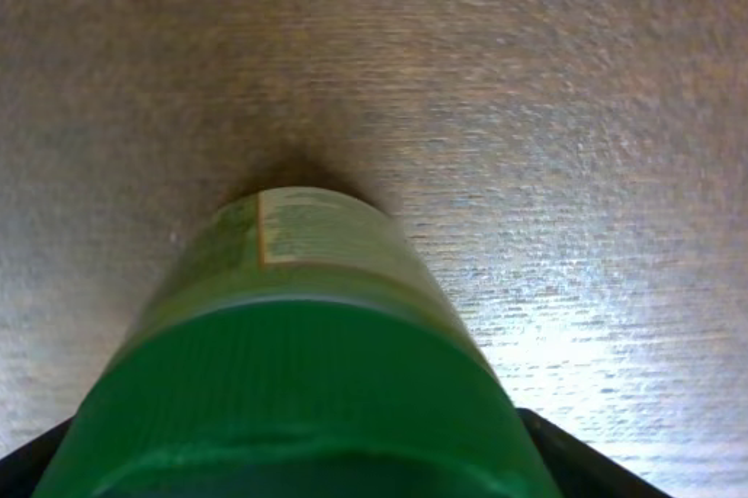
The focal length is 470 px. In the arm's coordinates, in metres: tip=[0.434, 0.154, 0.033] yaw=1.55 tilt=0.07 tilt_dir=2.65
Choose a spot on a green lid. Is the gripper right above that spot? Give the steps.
Green lid: pixel (308, 392)
Where the gripper would land: (302, 334)
Error right in the picture ≈ -0.001 m
Error up in the picture ≈ 0.033 m (as if seen from straight overhead; perspective puts the point's pixel below the landing spot)
Picture right, in the arm's axes = (cos(yaw), sin(yaw)) = (cos(1.55), sin(1.55)) = (0.021, 1.000)
Picture up, in the arm's axes = (-sin(yaw), cos(yaw)) = (-1.000, 0.021)
Move = error right · picture right + error up · picture up = -0.001 · (0.021, 1.000) + 0.033 · (-1.000, 0.021) = (-0.033, 0.000) m
Target = tip + move = (0.434, 0.154) + (-0.033, 0.000) = (0.401, 0.154) m
Distance to move = √((-0.033)² + 0.000²) = 0.033 m
Lined up (within 0.02 m)? 0.033 ≥ 0.02, so no
